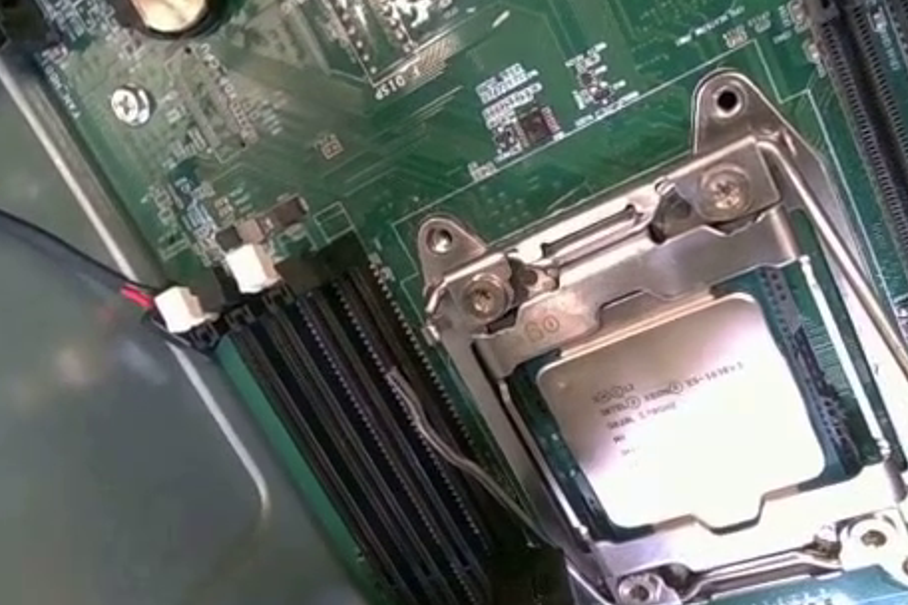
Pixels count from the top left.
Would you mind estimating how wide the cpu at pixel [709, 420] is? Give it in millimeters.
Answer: It's about 43 mm across.
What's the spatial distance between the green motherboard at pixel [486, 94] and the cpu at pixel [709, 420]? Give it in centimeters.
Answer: Somewhere around 7.1 cm.
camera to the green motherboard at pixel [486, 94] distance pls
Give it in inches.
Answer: 5.5 in, roughly.
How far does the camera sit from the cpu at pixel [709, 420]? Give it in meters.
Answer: It's 0.142 m away.
